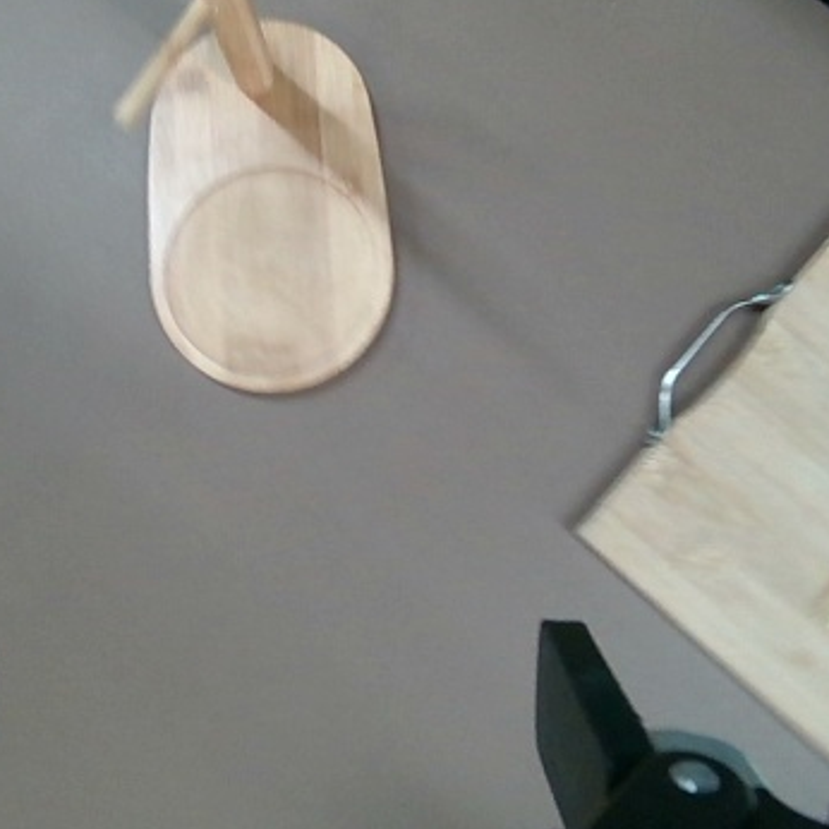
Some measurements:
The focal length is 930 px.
* **left or right the cutting board located at (736, 521):** right
* **gripper advance to level with the cutting board located at (736, 521):** 31 centimetres
